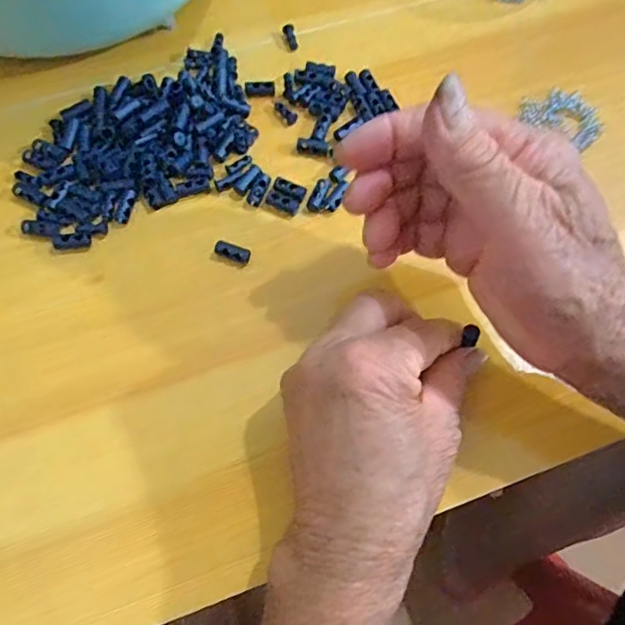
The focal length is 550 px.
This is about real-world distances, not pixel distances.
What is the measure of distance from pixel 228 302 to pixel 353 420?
11.2cm

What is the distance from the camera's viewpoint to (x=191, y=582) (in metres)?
0.237

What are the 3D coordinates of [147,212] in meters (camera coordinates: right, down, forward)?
(-0.090, -0.054, 0.303)

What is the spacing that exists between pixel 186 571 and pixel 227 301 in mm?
128

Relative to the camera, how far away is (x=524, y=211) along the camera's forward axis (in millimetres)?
185

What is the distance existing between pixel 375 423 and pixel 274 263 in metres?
0.122

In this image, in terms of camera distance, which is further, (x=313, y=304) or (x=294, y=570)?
(x=313, y=304)

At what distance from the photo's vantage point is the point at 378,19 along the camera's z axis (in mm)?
357

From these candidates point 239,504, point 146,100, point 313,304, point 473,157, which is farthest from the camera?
point 146,100

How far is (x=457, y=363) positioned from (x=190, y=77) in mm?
226

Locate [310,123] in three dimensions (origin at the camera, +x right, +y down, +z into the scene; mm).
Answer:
(-1, -111, 324)

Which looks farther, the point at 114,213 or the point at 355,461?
the point at 114,213

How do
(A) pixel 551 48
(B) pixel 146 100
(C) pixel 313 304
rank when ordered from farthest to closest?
1. (A) pixel 551 48
2. (B) pixel 146 100
3. (C) pixel 313 304

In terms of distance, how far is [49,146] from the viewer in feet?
1.036

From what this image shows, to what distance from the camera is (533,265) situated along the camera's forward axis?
18.8 centimetres

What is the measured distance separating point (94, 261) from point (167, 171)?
0.064 m

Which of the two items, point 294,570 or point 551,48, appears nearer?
point 294,570

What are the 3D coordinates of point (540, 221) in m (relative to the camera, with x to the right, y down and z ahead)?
(0.078, -0.031, 0.185)

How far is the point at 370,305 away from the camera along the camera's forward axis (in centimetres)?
23.8

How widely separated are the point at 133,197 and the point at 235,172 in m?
0.057

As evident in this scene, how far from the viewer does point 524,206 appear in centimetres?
18.6

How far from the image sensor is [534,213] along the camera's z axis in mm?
186

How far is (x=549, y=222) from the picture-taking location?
186mm
